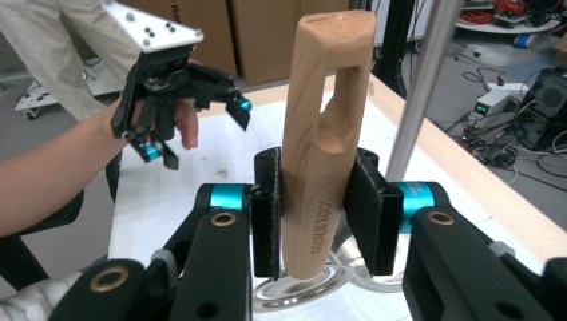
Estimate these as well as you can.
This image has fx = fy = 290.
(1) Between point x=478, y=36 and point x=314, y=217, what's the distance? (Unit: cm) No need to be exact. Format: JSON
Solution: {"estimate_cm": 298}
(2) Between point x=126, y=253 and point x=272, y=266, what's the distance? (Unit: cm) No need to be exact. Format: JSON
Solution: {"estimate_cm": 37}
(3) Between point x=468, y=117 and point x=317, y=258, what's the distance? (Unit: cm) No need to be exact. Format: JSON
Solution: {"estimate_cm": 172}
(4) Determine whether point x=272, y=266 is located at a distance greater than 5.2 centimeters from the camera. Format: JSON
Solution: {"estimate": true}
